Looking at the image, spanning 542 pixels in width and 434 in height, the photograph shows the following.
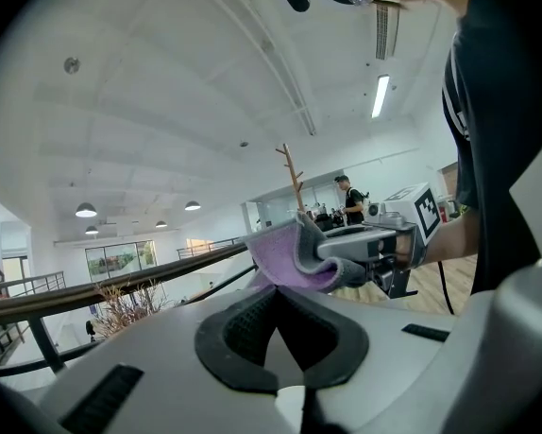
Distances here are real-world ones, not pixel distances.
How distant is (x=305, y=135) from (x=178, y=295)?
877.6cm

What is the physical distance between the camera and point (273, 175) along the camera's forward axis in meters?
4.376

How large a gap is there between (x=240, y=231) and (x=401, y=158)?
5670 mm

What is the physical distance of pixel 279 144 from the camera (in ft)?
13.821

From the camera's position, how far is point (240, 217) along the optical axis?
512.0cm

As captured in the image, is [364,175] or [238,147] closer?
[364,175]

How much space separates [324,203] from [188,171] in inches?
192.59

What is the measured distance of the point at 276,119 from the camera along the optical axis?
3177 mm

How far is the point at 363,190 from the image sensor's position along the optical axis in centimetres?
347.9

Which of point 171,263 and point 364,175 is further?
point 364,175

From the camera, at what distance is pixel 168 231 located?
6631 millimetres

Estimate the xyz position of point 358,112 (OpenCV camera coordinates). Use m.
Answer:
(2.385, -2.861, 3.025)

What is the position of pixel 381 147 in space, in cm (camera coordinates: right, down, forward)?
(301.6, -190.0, 310.8)

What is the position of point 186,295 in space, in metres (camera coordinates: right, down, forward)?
(-4.269, 3.958, 6.126)

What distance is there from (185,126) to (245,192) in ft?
8.884

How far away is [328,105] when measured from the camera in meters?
2.765

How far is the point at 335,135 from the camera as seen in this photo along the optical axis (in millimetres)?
3522

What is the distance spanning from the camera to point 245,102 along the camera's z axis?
248.4cm

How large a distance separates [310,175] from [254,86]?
2.640m

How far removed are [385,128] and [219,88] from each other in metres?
4.266

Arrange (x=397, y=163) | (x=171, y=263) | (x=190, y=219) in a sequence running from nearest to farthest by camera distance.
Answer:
(x=171, y=263)
(x=397, y=163)
(x=190, y=219)

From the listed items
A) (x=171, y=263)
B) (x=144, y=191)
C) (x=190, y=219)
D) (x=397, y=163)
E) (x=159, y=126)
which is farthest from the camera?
(x=190, y=219)

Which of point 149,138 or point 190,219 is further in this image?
point 190,219
